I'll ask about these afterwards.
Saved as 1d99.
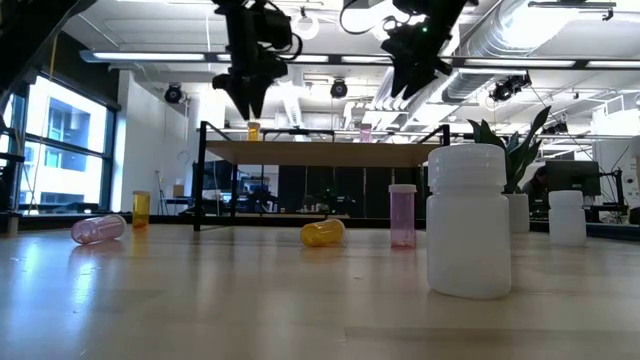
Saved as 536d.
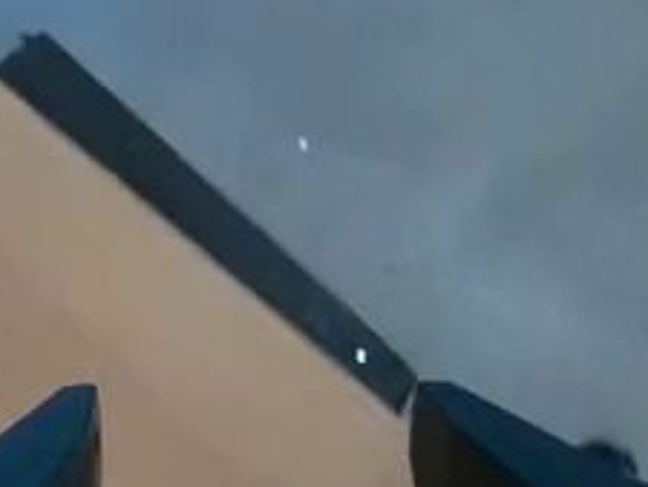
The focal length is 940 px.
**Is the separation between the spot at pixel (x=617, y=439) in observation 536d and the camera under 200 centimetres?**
Yes.

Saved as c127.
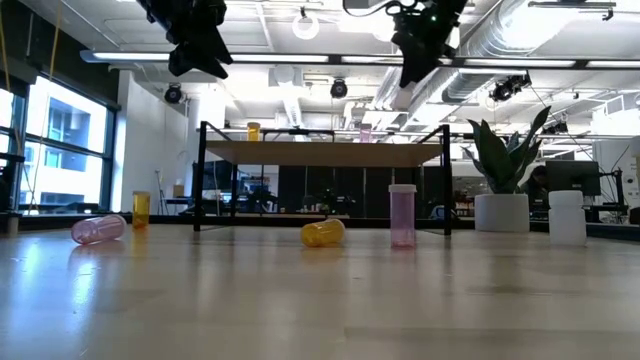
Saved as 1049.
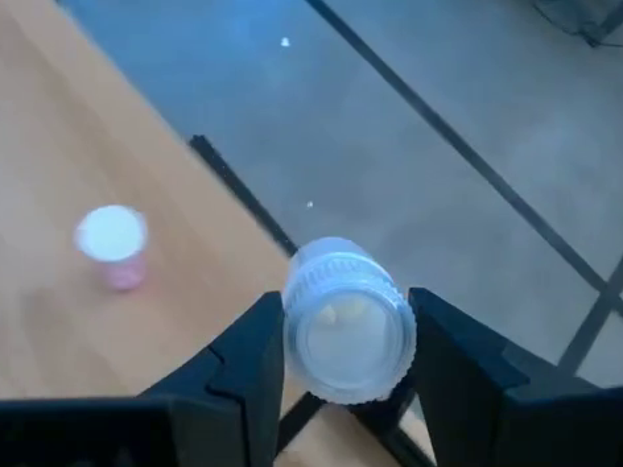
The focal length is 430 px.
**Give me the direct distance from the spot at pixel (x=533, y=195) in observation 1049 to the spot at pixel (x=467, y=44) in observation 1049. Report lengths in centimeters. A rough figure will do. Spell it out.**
Eighty centimetres.

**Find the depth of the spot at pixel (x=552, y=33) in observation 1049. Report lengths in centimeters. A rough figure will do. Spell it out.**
Two hundred twenty-eight centimetres.

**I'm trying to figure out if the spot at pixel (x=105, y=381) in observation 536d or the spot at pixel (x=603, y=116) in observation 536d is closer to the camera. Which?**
The spot at pixel (x=105, y=381) in observation 536d.

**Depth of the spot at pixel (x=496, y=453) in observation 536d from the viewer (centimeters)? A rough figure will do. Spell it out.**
Nine centimetres.

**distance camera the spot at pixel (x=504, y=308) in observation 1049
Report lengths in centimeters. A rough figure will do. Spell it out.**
One hundred fifty centimetres.

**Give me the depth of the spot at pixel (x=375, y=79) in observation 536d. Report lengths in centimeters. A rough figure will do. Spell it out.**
One hundred forty-eight centimetres.

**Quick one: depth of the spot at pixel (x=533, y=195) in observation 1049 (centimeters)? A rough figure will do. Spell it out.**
One hundred seventy-six centimetres.

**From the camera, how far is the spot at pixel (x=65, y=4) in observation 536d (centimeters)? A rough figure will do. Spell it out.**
One hundred forty centimetres.

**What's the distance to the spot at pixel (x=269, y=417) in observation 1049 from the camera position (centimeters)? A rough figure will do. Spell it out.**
Eight centimetres.

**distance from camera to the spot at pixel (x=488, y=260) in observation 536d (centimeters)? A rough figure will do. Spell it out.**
One hundred forty centimetres.

